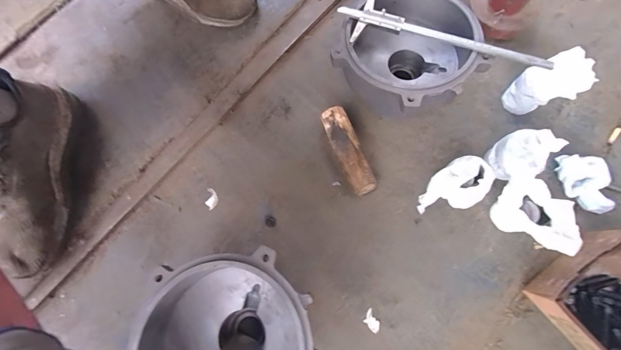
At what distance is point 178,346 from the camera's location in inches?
13.86

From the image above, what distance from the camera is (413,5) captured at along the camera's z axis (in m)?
0.447

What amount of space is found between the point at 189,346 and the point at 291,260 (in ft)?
0.544

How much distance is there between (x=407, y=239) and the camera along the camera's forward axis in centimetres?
44.1

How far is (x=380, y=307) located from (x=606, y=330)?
29.4 centimetres

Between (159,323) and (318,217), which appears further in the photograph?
(318,217)

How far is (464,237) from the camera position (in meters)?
0.440

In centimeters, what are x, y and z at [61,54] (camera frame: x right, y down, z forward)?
(-47.7, -23.0, 55.8)

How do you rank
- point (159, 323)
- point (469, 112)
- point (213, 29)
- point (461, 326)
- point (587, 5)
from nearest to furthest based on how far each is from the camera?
point (159, 323)
point (461, 326)
point (469, 112)
point (213, 29)
point (587, 5)

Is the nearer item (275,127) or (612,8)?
(275,127)

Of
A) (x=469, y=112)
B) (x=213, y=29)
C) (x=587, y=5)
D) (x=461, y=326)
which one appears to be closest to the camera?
(x=461, y=326)

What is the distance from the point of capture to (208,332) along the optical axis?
36.0 centimetres

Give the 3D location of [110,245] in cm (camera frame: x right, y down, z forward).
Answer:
(-31.6, 11.1, 46.2)

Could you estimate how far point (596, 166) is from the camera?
1.450 feet

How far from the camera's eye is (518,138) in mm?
401

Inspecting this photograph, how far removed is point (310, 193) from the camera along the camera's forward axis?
18.34 inches

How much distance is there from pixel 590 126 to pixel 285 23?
56.1 centimetres

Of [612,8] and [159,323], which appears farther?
[612,8]

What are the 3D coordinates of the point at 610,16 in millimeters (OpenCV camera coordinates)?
(600, -318, 585)

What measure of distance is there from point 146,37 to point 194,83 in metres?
0.146

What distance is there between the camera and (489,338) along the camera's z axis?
402 millimetres

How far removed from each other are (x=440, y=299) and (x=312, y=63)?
0.446 m

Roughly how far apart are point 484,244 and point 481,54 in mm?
271
